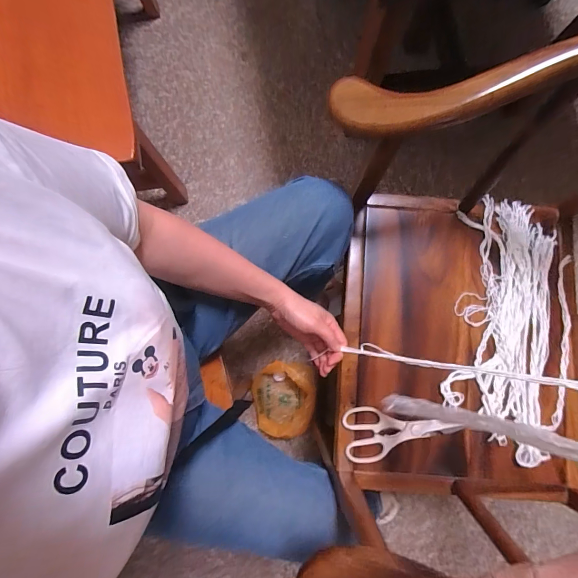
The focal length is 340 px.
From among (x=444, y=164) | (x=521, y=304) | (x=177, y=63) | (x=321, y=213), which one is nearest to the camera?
(x=321, y=213)

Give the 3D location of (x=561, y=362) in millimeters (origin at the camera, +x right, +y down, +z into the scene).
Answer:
(482, 130, 601)

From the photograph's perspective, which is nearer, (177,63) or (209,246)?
(209,246)

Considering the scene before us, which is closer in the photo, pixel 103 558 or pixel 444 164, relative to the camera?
pixel 103 558

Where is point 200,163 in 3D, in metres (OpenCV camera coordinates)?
(-0.299, -0.426, 1.149)

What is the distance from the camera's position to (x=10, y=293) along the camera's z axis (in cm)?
18.9

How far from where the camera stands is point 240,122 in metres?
1.195

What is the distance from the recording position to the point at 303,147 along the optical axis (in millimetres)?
1231

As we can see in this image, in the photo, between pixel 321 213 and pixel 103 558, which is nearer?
pixel 103 558

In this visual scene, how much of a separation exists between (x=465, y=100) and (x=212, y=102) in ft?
3.507

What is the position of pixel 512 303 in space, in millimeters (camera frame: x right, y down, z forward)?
(401, 25, 610)

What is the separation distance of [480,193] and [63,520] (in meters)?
0.689

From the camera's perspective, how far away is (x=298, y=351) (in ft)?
3.363

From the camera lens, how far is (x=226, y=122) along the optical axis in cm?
119.8

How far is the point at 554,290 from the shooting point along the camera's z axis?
2.014 feet

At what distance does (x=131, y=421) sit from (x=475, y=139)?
1192 mm

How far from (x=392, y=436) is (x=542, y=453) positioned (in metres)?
0.255

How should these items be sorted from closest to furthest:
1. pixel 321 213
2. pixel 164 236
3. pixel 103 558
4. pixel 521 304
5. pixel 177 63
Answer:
pixel 103 558 → pixel 164 236 → pixel 321 213 → pixel 521 304 → pixel 177 63

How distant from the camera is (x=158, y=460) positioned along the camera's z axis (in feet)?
0.833

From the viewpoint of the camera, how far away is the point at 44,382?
19.7 centimetres

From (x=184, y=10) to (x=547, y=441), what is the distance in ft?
5.642

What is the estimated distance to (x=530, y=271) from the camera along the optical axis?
0.617m

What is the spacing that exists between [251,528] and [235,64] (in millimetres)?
1438
